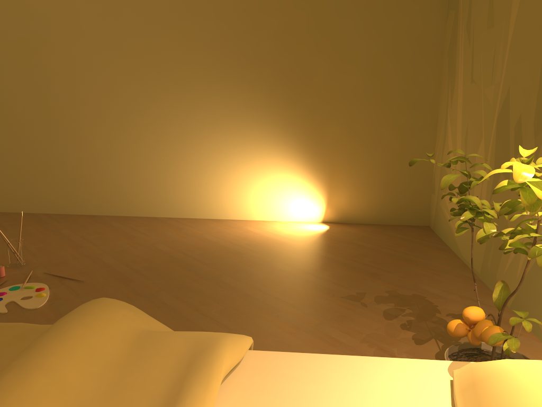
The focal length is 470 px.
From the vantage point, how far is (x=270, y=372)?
1069 mm

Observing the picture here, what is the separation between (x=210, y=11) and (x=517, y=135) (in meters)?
2.48

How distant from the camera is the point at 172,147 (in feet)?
12.9

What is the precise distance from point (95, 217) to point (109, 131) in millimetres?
749

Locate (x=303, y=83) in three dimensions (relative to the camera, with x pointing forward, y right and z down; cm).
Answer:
(375, 26, -95)

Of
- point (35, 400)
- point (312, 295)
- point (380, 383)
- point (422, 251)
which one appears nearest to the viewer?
point (35, 400)

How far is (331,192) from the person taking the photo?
3912mm

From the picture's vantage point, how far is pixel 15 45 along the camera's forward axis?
3.87 metres

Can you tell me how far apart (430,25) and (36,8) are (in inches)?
123

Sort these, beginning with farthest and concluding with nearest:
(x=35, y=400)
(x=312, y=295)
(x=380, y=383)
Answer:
(x=312, y=295), (x=380, y=383), (x=35, y=400)

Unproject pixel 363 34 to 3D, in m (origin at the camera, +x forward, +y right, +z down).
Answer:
(3.64, 0.72, -1.31)

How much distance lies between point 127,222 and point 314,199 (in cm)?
157

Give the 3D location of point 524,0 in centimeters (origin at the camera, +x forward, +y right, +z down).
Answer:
(226, 122, -98)

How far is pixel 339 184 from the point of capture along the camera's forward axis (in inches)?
153

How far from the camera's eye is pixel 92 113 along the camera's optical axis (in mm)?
3936

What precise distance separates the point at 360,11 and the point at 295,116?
0.93 meters

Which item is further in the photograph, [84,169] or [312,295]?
[84,169]

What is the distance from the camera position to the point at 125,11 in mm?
3744

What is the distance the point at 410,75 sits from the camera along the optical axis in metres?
3.67

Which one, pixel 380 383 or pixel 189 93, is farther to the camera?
pixel 189 93

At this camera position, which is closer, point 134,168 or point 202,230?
point 202,230

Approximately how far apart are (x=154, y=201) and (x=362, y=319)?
2.41 m

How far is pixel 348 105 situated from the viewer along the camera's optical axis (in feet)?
12.3
